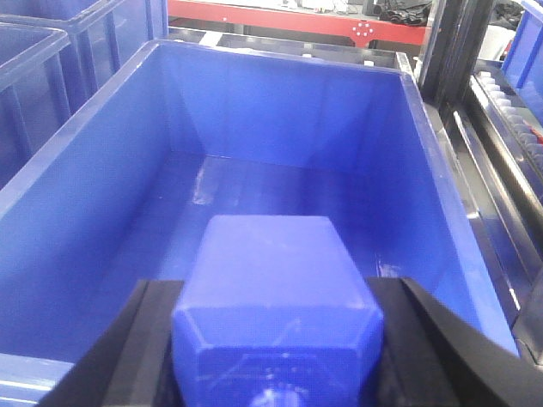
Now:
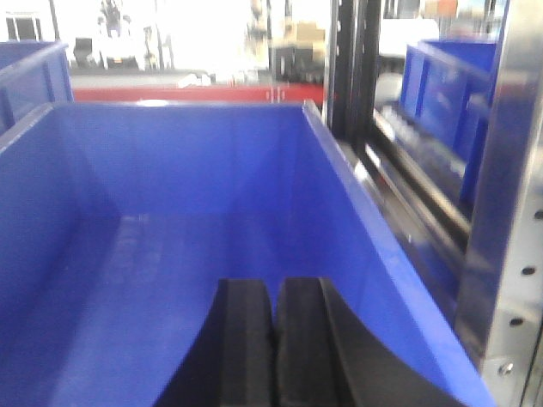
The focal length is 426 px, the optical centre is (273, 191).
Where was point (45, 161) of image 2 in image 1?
[148, 98]
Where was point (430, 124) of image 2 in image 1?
[530, 99]
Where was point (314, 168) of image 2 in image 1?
[403, 146]
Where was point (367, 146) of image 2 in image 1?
[455, 112]
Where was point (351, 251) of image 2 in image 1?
[429, 244]
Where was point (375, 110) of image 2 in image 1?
[473, 76]
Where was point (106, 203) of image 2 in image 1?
[194, 140]
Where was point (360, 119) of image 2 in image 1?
[454, 84]
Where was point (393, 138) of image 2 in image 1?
[485, 109]
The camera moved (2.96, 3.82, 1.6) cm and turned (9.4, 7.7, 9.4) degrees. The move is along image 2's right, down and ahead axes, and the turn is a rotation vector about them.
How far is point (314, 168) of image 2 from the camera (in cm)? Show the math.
Match in image 1: (403, 146)
Lens distortion: small
With the camera's turn undone = (403, 146) rotated by (-9.4, -7.7, -9.4) degrees = (339, 201)
Parallax in y = 201 - 168 = 33 px
Pixels from centre = 201 - 191 = 10 px
Depth = (focal length * move down - pixels from centre * move ahead) / parallax = (426 * 3.82 - 10 * 1.6) / 33 = (1627.32 - 16) / 33 = 1611.32 / 33 = 48.8 cm
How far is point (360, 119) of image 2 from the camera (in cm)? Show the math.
Match in image 1: (454, 84)
Lens distortion: small
With the camera's turn undone = (454, 84) rotated by (-9.4, -7.7, -9.4) degrees = (373, 137)
Parallax in y = 137 - 119 = 18 px
Pixels from centre = 137 - 191 = -54 px
Depth = (focal length * move down - pixels from centre * move ahead) / parallax = (426 * 3.82 - (-54) * 1.6) / 18 = (1627.32 - (-86.4)) / 18 = 1713.72 / 18 = 95.2 cm
